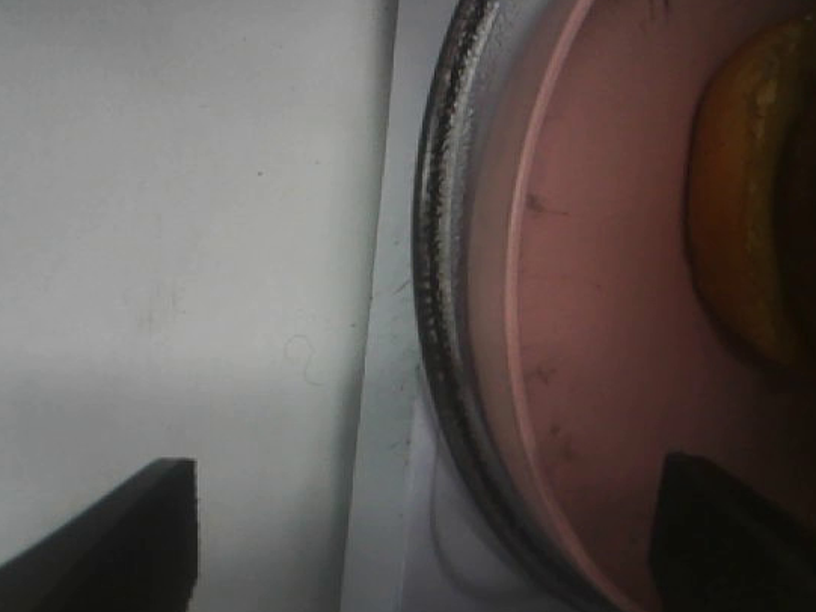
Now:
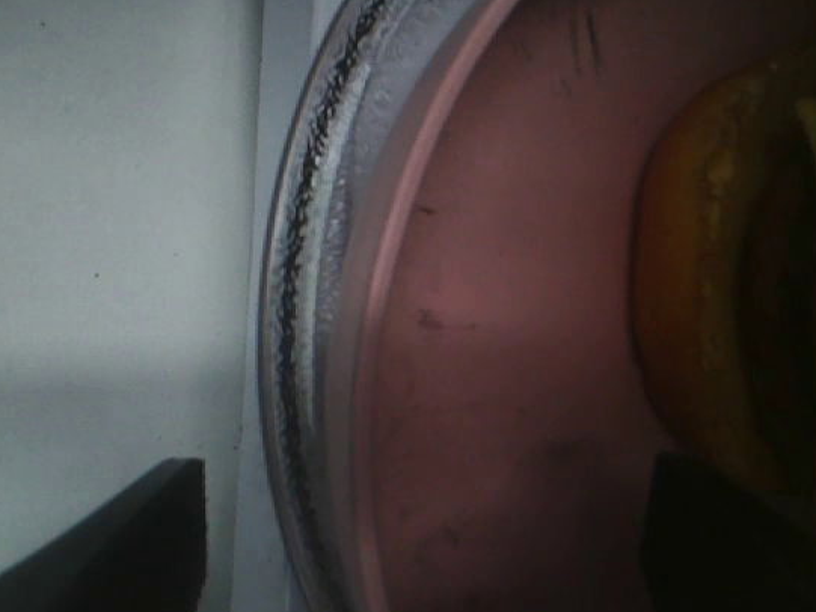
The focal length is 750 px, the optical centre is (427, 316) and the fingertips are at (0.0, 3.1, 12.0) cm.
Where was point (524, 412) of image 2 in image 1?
[600, 287]
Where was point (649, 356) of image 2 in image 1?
[699, 248]
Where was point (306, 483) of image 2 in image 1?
[443, 324]
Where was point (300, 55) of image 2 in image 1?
out of view
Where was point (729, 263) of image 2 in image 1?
[771, 168]
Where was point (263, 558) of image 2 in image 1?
[395, 388]
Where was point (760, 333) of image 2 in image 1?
[795, 223]
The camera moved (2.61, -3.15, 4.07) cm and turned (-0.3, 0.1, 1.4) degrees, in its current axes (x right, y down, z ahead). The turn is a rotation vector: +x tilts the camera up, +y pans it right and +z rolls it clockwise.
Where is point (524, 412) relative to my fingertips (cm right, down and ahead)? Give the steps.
Same point in image 1: (600, 287)
Lens distortion: small
Corrected for the turn = (600, 287) rotated by (0.3, -0.1, -1.4) degrees = (598, 279)
Parallax in y = 279 - 412 = -133 px
Pixels from centre = 279 - 316 = -37 px
Depth = (focal length * move down - pixels from centre * move ahead) / parallax = (750 * (-3.15) - (-37) * 4.07) / (-133) = (-2362.5 - (-150.59)) / (-133) = -2211.91 / (-133) = 16.6 cm
Right of the camera = (x - centre x) * depth / focal length = (524 - 427) * 16.6 / 750 = 2.1 cm
Down from the camera = (y - centre y) * depth / focal length = (412 - 316) * 16.6 / 750 = 2.1 cm
Offset = (right, down, depth) - fingertips = (2.1, 2.1, 16.6) - (0.0, 3.1, 12.0) = (2.1, -1.0, 4.6) cm
Between the fingers? no
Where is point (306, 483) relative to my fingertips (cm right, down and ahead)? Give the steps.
Same point in image 1: (443, 324)
Lens distortion: small
Corrected for the turn = (443, 324) rotated by (0.3, -0.1, -1.4) degrees = (442, 320)
Parallax in y = 320 - 483 = -163 px
Pixels from centre = 320 - 316 = 4 px
Depth = (focal length * move down - pixels from centre * move ahead) / parallax = (750 * (-3.15) - 4 * 4.07) / (-163) = (-2362.5 - 16.28) / (-163) = -2378.78 / (-163) = 14.6 cm
Right of the camera = (x - centre x) * depth / focal length = (306 - 427) * 14.6 / 750 = -2.4 cm
Down from the camera = (y - centre y) * depth / focal length = (483 - 316) * 14.6 / 750 = 3.3 cm
Offset = (right, down, depth) - fingertips = (-2.4, 3.3, 14.6) - (0.0, 3.1, 12.0) = (-2.4, 0.2, 2.6) cm
Between the fingers? no
